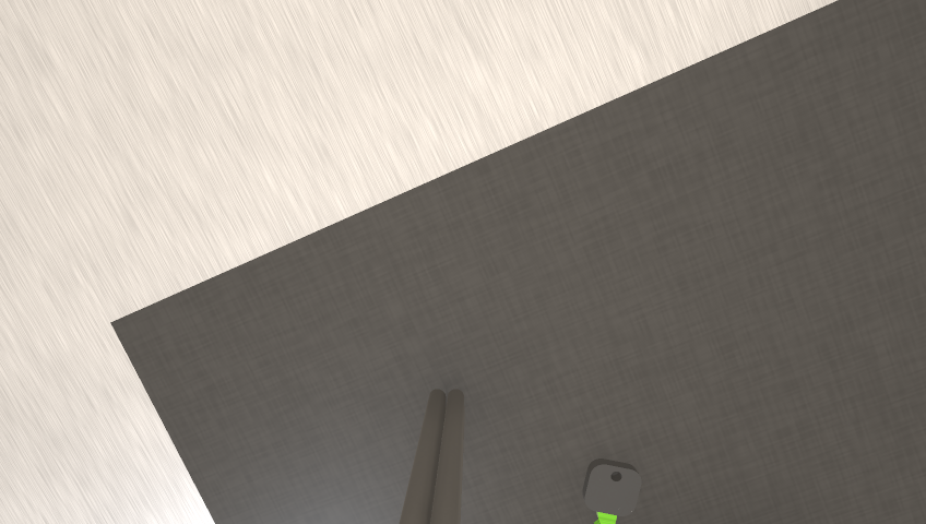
[INFO] the key at column 610, row 489 from gripper fingertips: 7 centimeters
[INFO] pixel column 82, row 124 offset left or right of the jaws: 13 centimeters to the left
[INFO] Cam view up-or-down from the tool axis for pixel column 68, row 32: up
[INFO] shift to point the gripper at pixel column 169, row 243: 10 centimeters to the left, then 6 centimeters up
[INFO] camera range to pixel column 169, row 243: 16 centimeters
[INFO] TCP vertical move in camera frame for pixel column 82, row 124: up
